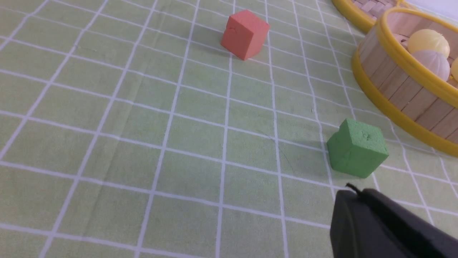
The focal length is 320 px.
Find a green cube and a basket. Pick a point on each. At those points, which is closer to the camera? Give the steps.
Green cube: at (358, 149), depth ≈ 26.9 cm
Basket: at (404, 93), depth ≈ 35.7 cm
Comparison: 26.9 < 35.7
Closer: green cube
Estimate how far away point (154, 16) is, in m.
0.359
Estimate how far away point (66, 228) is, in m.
0.180
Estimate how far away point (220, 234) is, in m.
0.208
